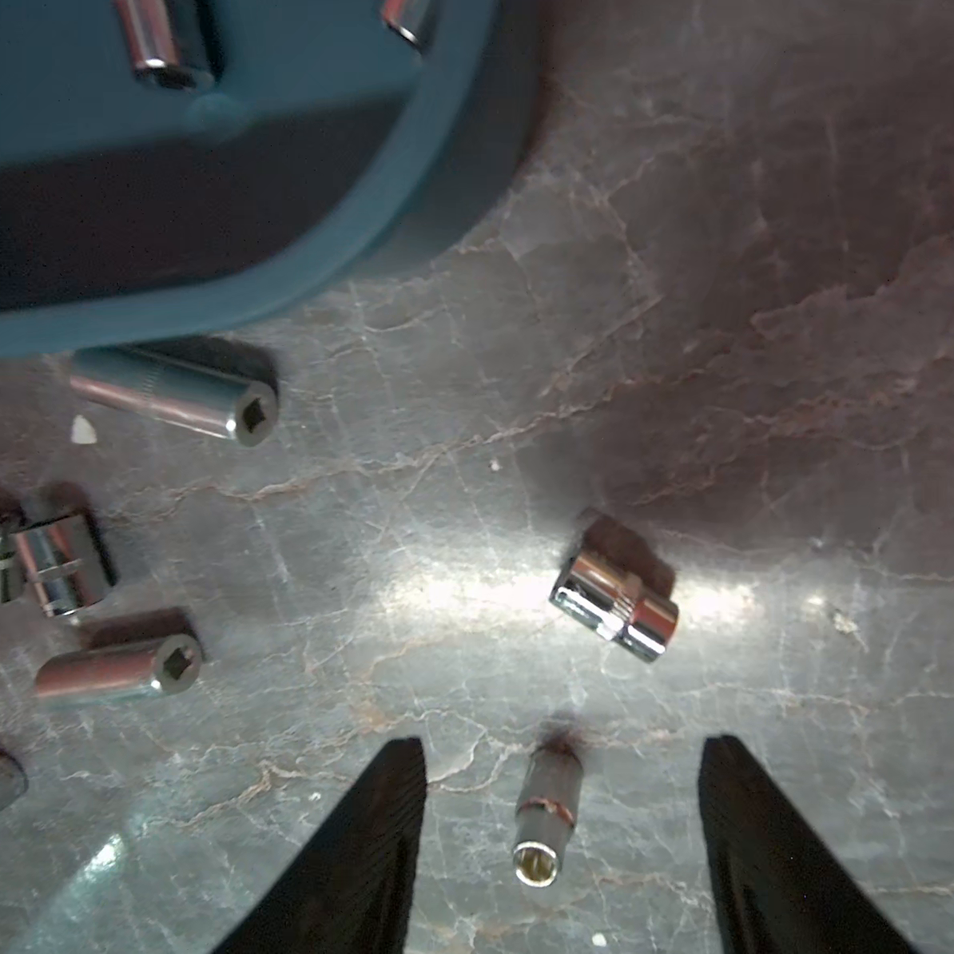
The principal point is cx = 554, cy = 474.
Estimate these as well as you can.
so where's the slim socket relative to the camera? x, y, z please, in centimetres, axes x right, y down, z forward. (-0.1, 8.4, 13.8)
